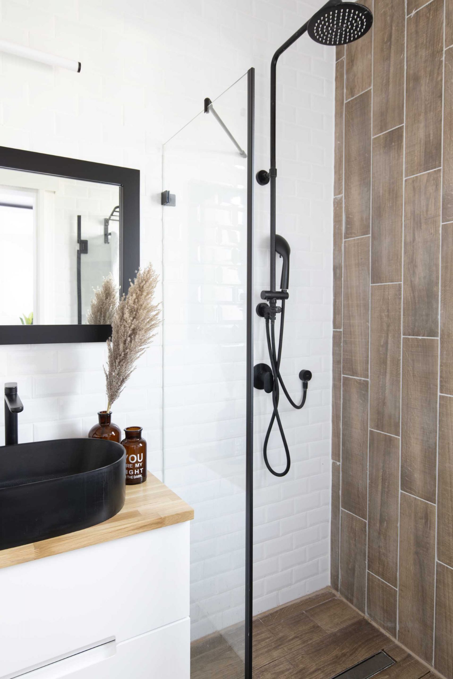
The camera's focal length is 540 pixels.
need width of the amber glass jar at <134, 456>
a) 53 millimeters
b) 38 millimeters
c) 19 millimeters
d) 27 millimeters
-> a
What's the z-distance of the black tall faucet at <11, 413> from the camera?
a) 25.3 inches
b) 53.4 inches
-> b
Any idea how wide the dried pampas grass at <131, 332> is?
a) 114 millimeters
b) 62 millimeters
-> a
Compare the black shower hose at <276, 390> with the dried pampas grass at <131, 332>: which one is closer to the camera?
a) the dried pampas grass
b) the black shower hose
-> a
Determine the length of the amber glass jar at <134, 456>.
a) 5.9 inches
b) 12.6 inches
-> a
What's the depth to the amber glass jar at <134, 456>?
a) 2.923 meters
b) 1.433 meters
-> b
